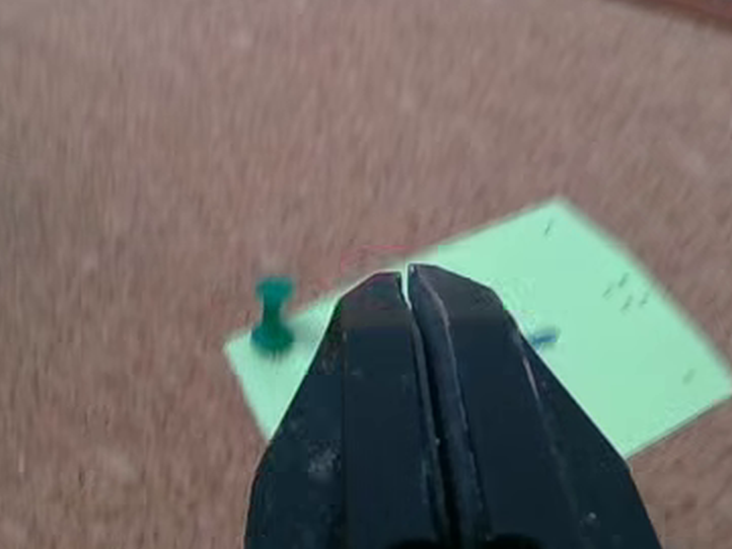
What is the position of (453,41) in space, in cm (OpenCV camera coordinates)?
(2.4, -6.3, 21.4)

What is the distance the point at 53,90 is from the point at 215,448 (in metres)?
0.117

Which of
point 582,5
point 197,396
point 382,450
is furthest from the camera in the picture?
point 582,5

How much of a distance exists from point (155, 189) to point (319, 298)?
1.93 inches

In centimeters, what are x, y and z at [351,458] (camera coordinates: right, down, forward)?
(-0.1, 1.5, 6.6)

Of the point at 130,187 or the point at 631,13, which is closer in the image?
the point at 130,187

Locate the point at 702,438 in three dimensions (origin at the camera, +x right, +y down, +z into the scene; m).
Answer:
(0.054, 0.026, 0.131)

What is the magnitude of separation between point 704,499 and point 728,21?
149mm

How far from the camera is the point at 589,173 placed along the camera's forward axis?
0.176 metres

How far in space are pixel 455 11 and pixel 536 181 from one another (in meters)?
0.076

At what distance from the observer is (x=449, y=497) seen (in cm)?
6.6

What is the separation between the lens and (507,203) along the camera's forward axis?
6.66 inches

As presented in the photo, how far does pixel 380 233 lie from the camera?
0.535 ft

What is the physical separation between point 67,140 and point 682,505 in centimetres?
14.9

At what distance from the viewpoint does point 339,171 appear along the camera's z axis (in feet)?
0.581

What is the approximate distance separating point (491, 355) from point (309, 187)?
10.4cm

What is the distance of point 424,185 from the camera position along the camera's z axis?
17.4cm

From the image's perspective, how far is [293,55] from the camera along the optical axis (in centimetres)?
21.0

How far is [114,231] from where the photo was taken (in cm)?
16.4

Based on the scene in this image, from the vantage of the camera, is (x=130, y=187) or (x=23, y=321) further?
(x=130, y=187)

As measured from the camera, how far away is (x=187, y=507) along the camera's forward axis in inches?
4.83

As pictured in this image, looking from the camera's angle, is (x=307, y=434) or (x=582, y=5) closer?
(x=307, y=434)

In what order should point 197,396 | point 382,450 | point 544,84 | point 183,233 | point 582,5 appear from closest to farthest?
point 382,450
point 197,396
point 183,233
point 544,84
point 582,5
